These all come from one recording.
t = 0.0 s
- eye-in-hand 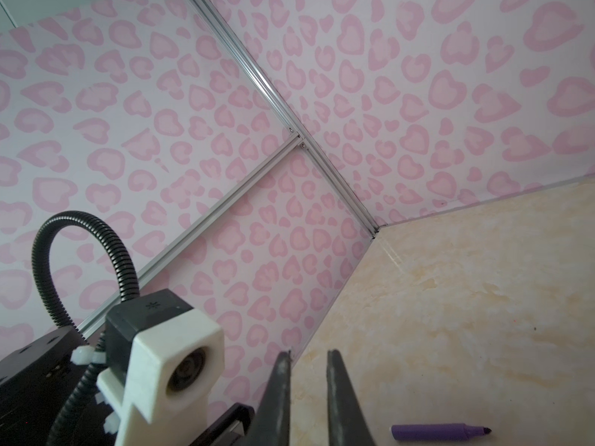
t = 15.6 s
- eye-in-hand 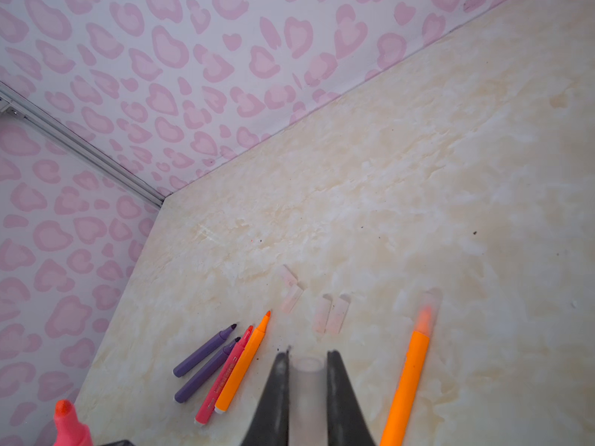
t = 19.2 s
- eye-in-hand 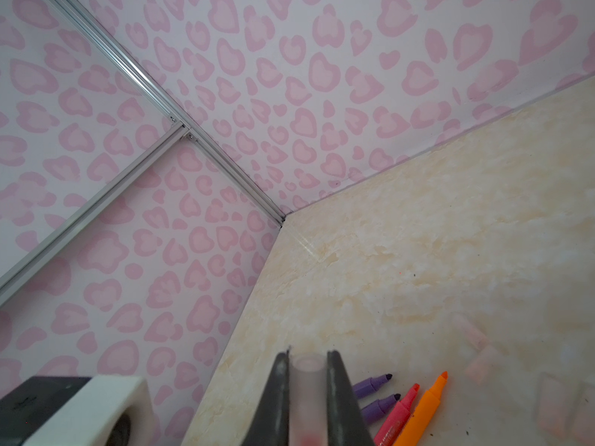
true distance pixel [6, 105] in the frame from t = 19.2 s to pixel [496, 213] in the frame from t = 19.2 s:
0.884 m
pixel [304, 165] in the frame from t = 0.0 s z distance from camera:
0.830 m
